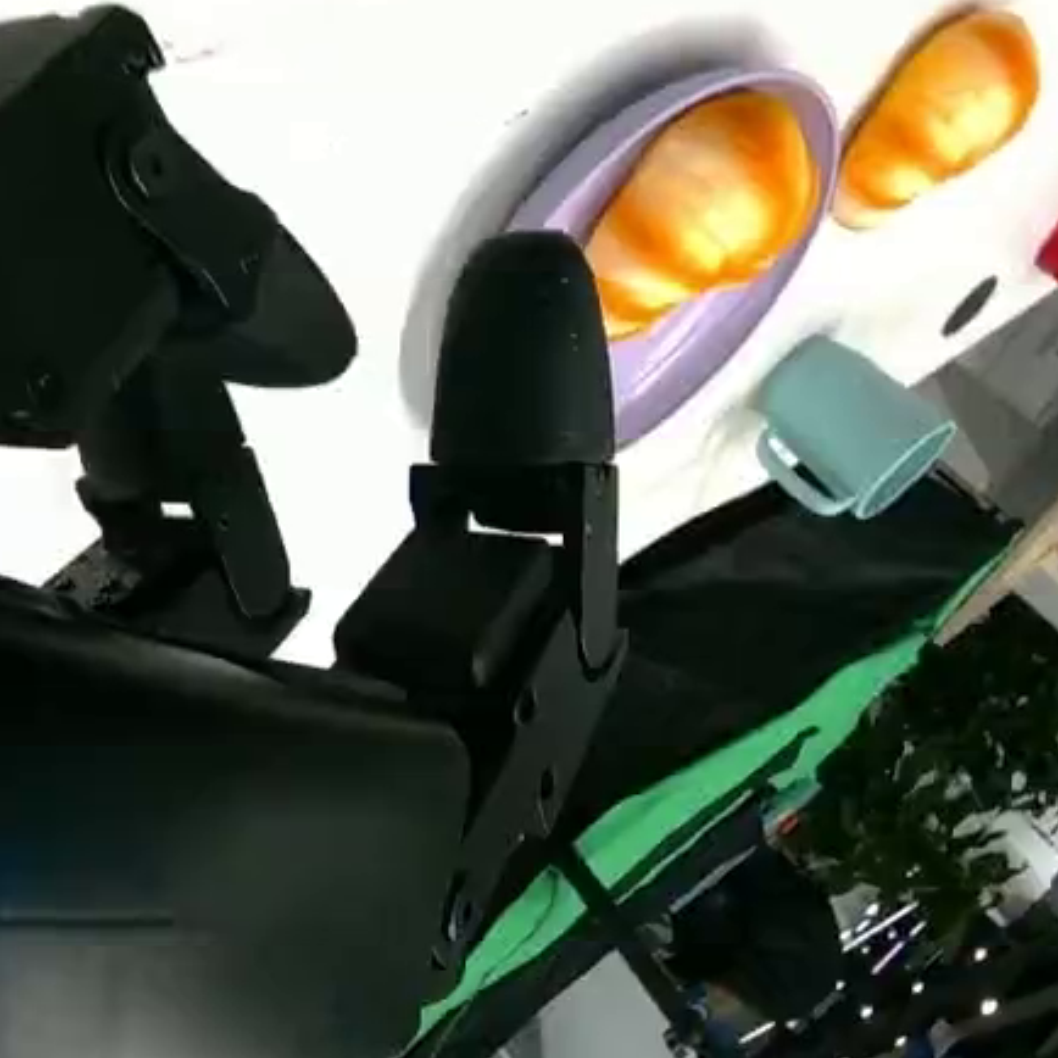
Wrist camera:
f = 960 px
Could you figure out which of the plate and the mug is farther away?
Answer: the mug
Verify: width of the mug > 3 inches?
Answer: yes
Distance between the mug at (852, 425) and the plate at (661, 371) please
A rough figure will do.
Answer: about 6 inches
